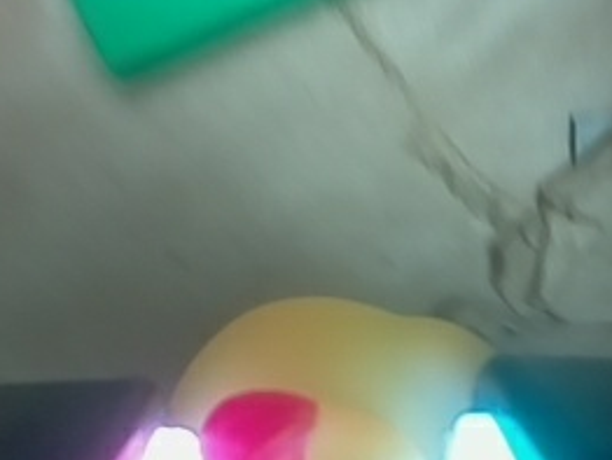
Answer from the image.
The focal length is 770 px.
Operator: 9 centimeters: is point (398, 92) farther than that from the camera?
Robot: Yes.
